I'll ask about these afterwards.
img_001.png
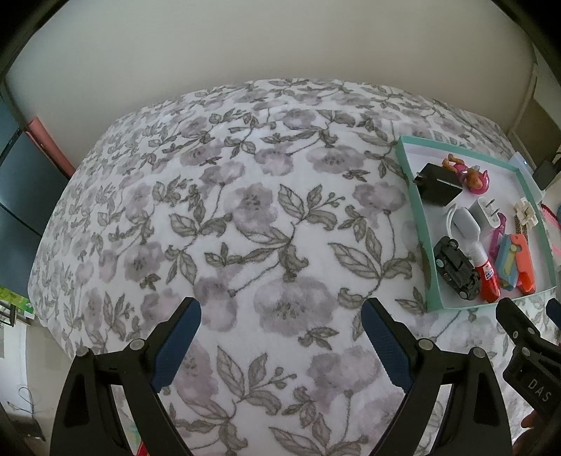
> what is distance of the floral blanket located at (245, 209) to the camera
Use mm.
253 millimetres
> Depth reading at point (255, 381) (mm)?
170 millimetres
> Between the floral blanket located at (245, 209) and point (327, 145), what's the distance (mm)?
151 millimetres
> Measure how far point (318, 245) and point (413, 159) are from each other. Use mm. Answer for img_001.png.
195 millimetres
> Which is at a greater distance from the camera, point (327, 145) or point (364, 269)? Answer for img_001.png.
Point (327, 145)
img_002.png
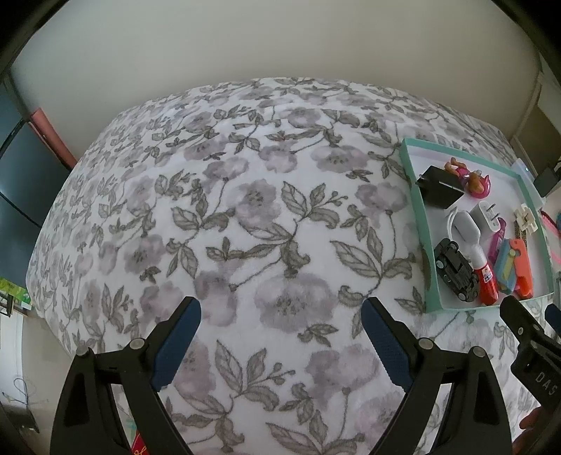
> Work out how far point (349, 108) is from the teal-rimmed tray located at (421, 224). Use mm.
254 millimetres
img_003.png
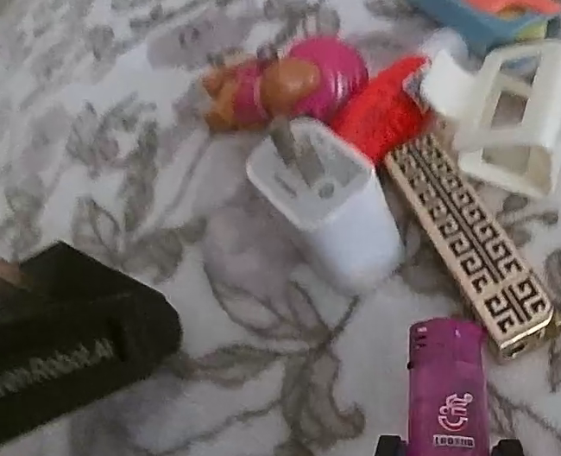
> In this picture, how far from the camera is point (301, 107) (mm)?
195 millimetres
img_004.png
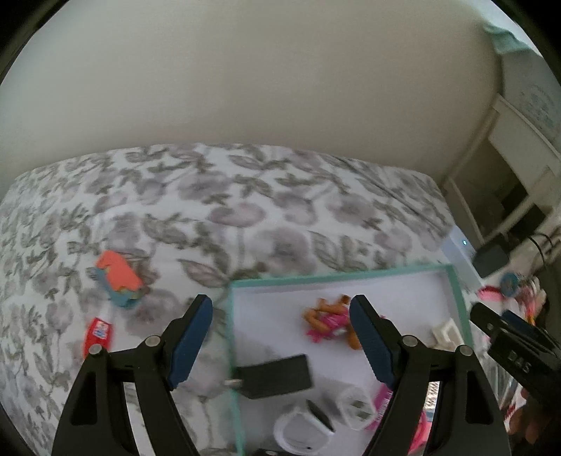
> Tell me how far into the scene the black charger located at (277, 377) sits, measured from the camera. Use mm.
134 millimetres
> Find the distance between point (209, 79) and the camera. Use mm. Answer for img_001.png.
445 millimetres
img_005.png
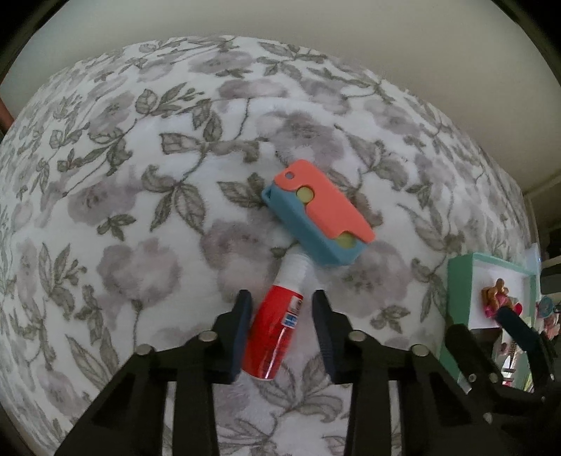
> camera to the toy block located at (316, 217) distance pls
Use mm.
124 millimetres
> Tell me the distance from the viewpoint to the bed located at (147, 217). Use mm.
128 millimetres
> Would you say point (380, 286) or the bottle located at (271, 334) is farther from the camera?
Point (380, 286)
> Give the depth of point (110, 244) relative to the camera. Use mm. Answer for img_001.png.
268 millimetres
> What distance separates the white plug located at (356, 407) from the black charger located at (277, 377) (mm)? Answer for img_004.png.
72 millimetres
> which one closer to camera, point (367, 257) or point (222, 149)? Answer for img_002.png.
Point (367, 257)
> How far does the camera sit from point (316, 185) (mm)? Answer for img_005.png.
128 millimetres
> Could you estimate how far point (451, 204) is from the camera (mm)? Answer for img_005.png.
164 millimetres
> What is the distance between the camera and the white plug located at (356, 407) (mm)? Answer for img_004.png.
126 millimetres
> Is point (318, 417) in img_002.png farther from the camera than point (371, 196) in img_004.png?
No
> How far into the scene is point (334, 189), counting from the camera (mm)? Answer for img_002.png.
250 millimetres
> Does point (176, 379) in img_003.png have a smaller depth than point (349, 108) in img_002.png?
Yes
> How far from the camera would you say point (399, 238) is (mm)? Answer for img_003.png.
164 millimetres
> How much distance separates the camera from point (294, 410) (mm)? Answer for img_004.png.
131 millimetres
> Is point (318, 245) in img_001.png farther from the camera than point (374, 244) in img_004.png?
No
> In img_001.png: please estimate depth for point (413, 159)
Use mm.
250 millimetres
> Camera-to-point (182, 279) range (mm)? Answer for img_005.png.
123 millimetres
